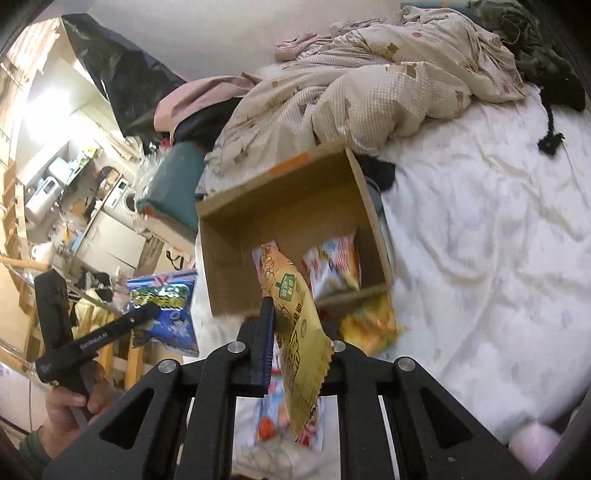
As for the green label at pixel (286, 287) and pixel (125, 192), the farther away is pixel (125, 192).
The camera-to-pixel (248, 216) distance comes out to 0.44m.
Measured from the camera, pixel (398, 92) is 0.32m away.
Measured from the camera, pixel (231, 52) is 1.15m away.
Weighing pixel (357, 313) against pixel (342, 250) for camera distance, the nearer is pixel (357, 313).
